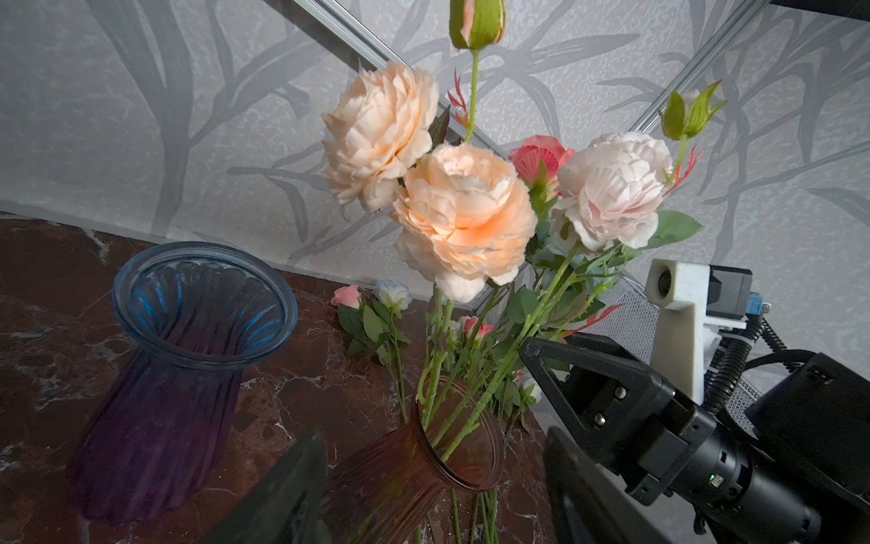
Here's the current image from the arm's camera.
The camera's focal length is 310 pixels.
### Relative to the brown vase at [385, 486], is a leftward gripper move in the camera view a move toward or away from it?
toward

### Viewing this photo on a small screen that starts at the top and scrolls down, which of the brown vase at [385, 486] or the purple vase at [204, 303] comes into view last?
the brown vase

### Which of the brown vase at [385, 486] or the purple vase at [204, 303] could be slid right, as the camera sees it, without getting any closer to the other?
the brown vase

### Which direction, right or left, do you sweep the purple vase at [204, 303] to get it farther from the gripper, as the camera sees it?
left

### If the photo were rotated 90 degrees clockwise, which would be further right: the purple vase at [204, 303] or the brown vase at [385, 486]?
the purple vase

